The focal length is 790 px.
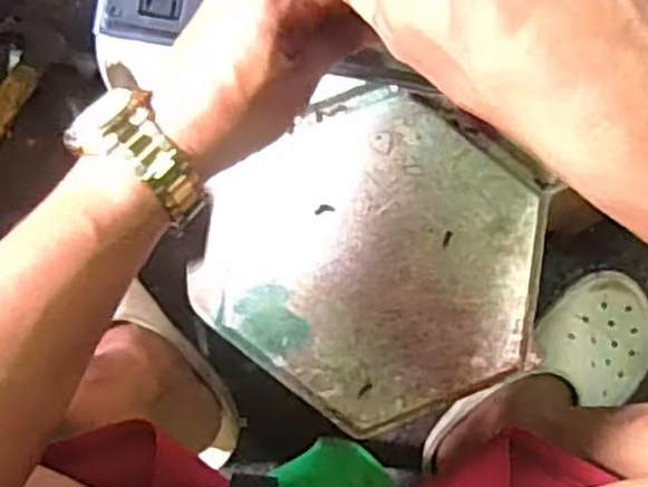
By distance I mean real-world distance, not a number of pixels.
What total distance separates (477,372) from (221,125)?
0.232m

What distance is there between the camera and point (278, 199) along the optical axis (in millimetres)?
493

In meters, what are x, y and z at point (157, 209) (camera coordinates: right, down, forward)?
(-0.075, -0.016, 0.358)

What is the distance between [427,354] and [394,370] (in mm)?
23

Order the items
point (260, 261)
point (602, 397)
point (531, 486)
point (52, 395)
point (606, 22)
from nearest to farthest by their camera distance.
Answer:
point (606, 22) < point (52, 395) < point (260, 261) < point (531, 486) < point (602, 397)

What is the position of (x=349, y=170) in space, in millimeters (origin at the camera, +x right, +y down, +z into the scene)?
(16, -46, 490)

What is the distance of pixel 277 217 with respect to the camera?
0.492m

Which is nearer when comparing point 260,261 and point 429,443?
point 260,261

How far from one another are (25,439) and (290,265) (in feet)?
0.644

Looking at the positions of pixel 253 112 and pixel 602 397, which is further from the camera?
pixel 602 397

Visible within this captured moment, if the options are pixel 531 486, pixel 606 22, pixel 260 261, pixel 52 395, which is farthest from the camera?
pixel 531 486

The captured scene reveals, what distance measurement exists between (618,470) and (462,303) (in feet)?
0.516

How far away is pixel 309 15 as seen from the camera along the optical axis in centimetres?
36.6

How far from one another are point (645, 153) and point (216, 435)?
511 millimetres

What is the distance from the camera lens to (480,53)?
242 mm

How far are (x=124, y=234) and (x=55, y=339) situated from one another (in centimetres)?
5.3

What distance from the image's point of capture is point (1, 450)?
325 millimetres

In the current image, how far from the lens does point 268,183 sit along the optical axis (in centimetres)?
49.6

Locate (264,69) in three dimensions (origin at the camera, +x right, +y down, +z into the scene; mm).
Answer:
(-27, -79, 357)

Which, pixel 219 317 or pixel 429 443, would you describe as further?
pixel 429 443

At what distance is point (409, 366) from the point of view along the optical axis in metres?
0.486

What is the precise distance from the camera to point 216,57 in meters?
0.367

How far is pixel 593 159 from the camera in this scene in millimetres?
233
